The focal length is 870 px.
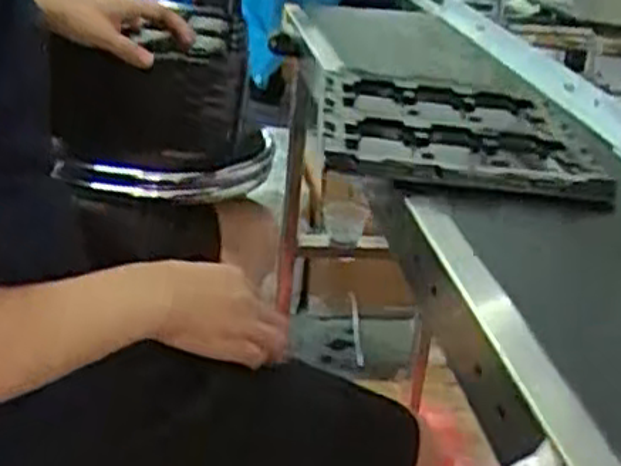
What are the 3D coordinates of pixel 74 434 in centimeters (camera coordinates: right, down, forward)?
(-16.9, 14.4, 62.5)

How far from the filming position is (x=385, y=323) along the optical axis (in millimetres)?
2078

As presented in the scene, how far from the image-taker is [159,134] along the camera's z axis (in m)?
0.950

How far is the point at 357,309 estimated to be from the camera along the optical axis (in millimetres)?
2093

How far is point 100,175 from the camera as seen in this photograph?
956 millimetres

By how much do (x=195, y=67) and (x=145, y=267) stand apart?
28.5cm

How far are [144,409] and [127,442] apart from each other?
0.099 feet

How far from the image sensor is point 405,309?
81.12 inches

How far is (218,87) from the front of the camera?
91.3 centimetres

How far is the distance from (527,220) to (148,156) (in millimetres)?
424

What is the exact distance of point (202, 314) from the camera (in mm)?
681

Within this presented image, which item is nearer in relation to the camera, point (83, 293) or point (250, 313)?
point (83, 293)

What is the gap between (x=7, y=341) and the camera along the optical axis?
54.0 cm

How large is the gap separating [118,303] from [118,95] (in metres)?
0.346

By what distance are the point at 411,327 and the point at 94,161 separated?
4.016ft

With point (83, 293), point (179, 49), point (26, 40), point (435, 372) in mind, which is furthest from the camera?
point (435, 372)

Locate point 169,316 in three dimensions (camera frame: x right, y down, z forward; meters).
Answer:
(-0.107, 0.063, 0.665)

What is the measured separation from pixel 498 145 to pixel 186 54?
0.317m

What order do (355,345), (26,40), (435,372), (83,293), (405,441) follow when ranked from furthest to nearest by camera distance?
1. (355,345)
2. (435,372)
3. (405,441)
4. (83,293)
5. (26,40)

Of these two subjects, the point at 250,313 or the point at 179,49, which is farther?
the point at 179,49

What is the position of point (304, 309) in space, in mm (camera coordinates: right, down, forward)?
(-14, 189, 2169)

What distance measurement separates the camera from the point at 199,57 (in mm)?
856

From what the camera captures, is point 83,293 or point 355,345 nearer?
point 83,293
